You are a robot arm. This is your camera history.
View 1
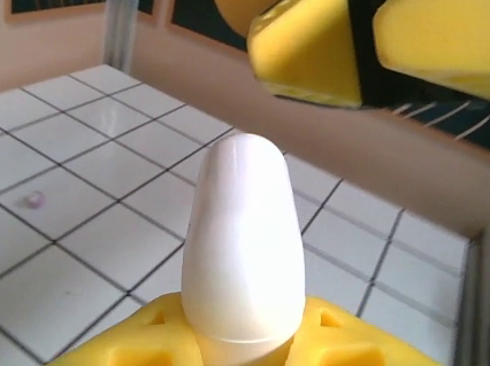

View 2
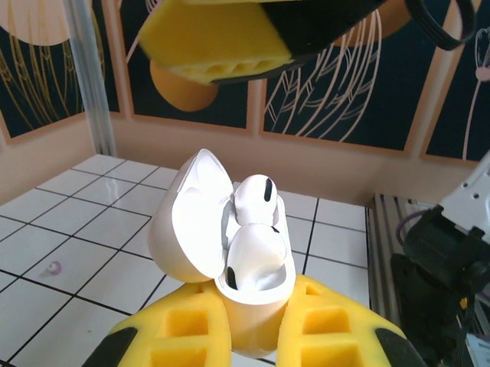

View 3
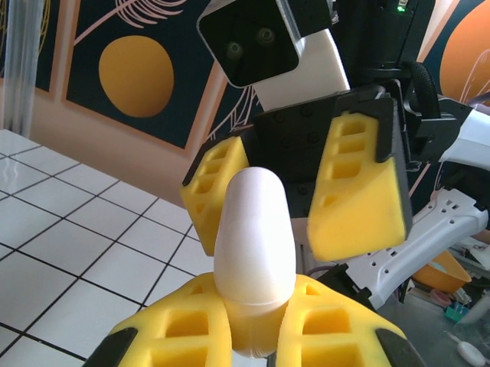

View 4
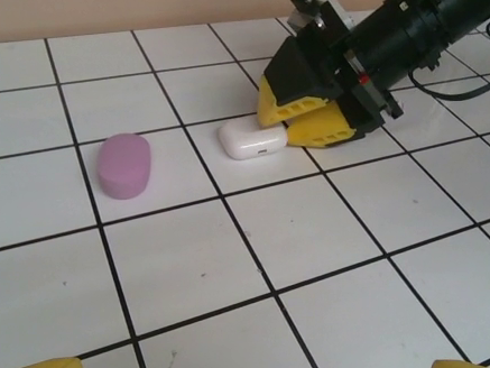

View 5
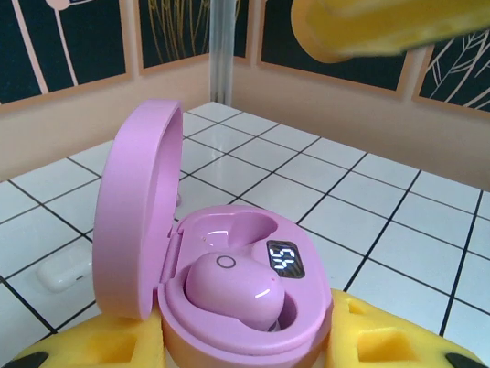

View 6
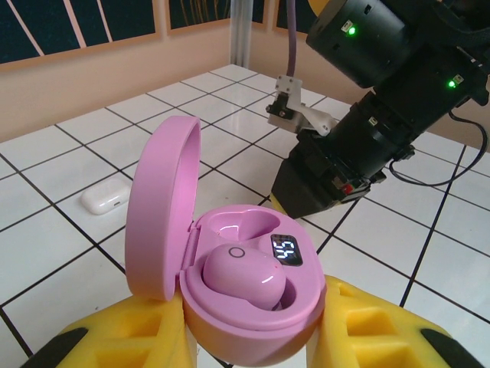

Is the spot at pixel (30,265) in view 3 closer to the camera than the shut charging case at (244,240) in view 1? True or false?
False
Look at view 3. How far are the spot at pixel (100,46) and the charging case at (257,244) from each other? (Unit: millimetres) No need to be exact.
746 mm
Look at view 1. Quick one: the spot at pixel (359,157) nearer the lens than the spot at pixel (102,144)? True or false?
False
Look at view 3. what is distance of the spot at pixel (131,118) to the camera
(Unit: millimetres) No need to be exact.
716 mm
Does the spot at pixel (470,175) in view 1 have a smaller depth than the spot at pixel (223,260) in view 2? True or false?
False
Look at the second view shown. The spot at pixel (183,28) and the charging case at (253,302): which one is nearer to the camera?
The charging case at (253,302)
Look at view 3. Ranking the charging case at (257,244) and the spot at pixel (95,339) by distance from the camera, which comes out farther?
The spot at pixel (95,339)
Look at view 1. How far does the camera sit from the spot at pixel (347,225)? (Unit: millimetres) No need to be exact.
628 mm
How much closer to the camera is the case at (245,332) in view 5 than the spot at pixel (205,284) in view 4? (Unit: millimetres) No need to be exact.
239 mm
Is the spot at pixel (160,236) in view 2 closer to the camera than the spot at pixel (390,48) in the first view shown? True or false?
True
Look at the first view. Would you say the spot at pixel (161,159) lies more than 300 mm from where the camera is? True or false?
True
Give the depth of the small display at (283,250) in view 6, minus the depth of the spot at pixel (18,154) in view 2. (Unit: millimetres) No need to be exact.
-544 mm
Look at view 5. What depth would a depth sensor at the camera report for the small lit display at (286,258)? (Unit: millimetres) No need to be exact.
92 mm
